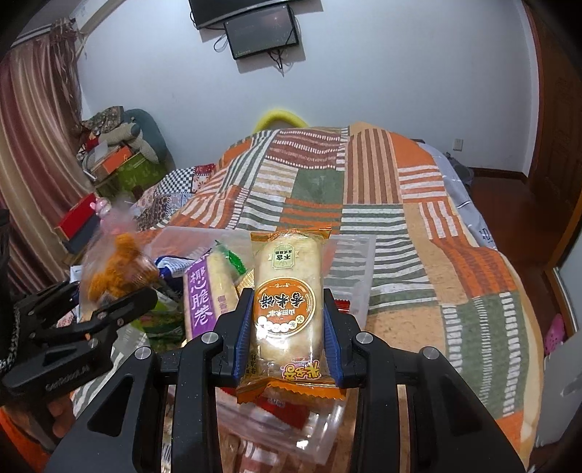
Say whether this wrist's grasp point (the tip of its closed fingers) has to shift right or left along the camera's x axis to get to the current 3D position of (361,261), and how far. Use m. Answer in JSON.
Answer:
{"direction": "right", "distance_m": 0.056}

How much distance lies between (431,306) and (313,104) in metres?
1.361

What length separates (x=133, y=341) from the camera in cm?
22.3

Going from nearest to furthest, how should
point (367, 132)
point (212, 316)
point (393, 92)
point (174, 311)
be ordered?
point (212, 316), point (174, 311), point (367, 132), point (393, 92)

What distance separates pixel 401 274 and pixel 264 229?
261mm

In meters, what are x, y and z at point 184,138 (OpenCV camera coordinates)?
(-0.738, -0.765, 1.428)

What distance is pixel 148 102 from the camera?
121.4cm

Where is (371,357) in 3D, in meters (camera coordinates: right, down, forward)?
(0.029, 0.038, 0.063)

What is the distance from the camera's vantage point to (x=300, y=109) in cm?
122.3

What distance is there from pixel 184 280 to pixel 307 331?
0.126 metres

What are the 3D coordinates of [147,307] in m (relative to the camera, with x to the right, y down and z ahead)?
(-0.097, 0.047, 0.133)

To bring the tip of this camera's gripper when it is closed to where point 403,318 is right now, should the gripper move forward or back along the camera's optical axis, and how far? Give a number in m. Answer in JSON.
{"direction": "forward", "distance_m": 0.043}

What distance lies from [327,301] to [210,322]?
77 millimetres

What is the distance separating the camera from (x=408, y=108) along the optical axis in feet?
3.533

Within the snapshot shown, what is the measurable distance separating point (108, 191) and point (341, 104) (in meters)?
1.693

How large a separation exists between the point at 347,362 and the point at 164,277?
175 mm

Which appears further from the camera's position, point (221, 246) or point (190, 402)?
point (221, 246)

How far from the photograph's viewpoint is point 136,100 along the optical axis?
3.940 feet

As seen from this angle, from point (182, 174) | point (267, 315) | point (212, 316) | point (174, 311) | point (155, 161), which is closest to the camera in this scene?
point (267, 315)

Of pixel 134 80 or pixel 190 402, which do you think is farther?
pixel 134 80

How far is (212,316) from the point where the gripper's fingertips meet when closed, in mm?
49

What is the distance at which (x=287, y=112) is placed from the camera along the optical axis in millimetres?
1235

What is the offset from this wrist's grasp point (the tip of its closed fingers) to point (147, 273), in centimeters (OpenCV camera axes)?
(-10.0, -1.3, 1.1)

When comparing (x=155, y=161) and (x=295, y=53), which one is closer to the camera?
(x=295, y=53)

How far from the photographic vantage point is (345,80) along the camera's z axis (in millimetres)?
1046

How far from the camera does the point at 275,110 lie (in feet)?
4.083

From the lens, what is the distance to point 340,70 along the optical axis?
100.5cm
